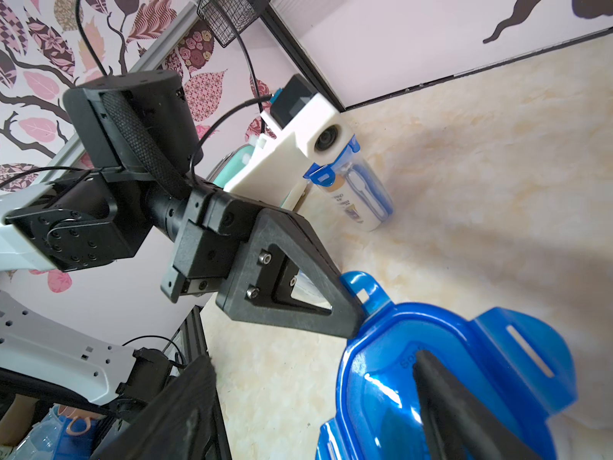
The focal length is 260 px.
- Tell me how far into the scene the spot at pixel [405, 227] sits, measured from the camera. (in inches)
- 14.9 inches.
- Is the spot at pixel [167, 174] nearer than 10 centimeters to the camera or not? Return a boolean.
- False
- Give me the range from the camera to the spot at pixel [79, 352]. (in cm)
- 36.5 centimeters.
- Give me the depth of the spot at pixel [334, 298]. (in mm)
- 138 millimeters.
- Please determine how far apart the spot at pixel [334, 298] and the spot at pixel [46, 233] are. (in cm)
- 22.7 centimeters.
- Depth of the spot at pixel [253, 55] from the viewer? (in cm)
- 70.9 centimeters.
